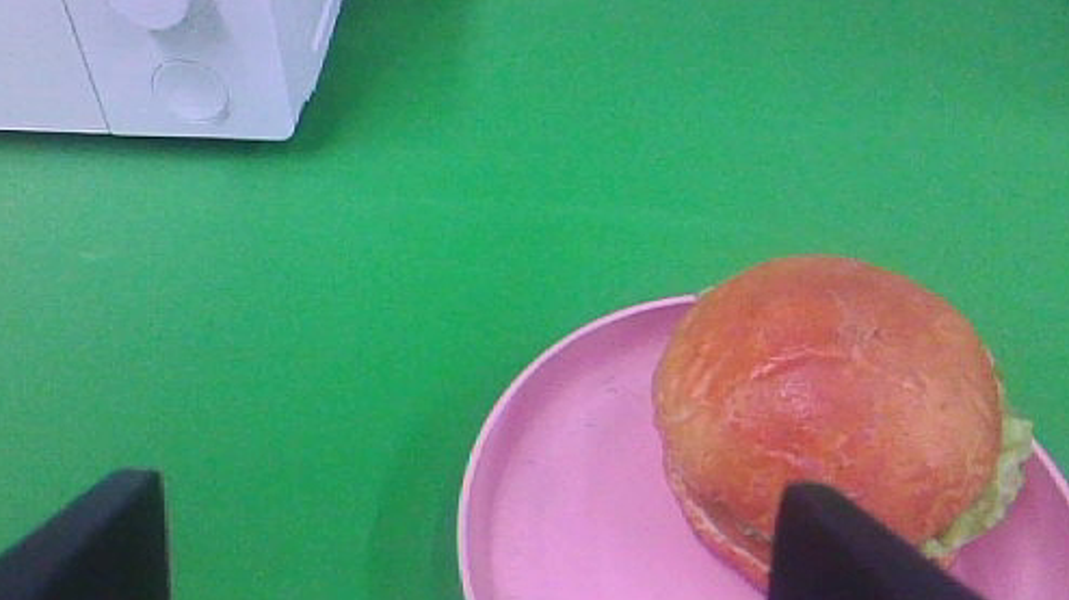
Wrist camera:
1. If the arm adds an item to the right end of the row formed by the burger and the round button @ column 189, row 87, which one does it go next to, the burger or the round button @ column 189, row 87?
The burger
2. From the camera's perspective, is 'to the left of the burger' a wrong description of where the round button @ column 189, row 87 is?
No
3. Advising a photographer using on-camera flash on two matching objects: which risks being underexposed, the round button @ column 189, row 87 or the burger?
The round button
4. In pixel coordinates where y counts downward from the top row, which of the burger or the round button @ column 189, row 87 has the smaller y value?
The round button
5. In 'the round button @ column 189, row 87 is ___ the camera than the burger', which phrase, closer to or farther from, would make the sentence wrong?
Closer to
